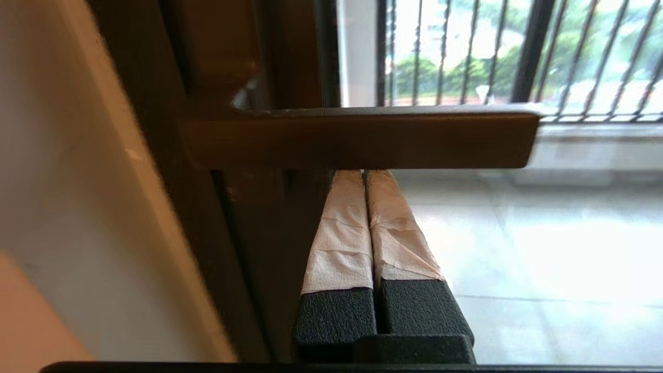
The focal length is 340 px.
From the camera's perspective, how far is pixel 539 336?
3.987 feet

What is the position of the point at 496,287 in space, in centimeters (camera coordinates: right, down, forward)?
(68.6, 39.4, 139.7)

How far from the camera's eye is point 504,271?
1465 millimetres

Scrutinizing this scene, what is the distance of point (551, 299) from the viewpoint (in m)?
1.342

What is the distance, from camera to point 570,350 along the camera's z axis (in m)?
1.169

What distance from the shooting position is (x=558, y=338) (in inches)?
47.61

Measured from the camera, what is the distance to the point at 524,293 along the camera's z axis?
1370 mm

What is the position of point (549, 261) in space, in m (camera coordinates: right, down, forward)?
(0.975, 0.305, 1.499)

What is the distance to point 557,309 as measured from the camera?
1307mm

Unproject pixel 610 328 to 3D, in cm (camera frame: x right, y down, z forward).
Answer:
(103.2, 49.9, 123.4)

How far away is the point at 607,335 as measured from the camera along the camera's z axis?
1.208m

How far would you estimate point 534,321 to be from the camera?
1265 millimetres
